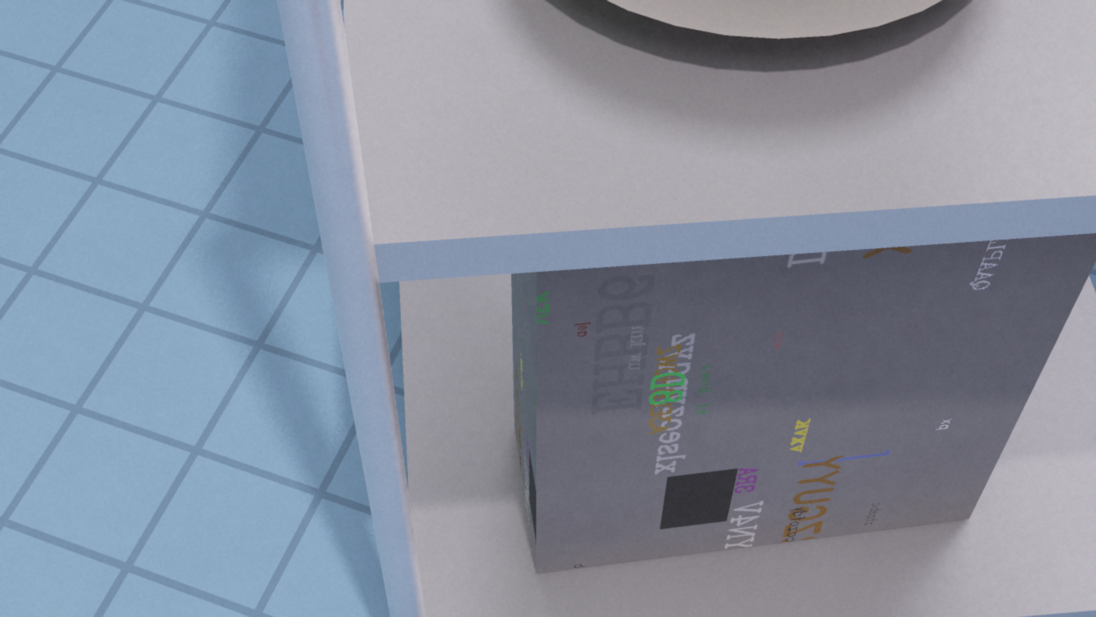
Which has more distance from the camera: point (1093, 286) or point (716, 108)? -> point (1093, 286)
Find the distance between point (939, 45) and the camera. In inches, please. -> 15.3
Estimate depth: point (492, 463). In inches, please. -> 23.6
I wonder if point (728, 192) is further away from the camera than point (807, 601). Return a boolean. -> false
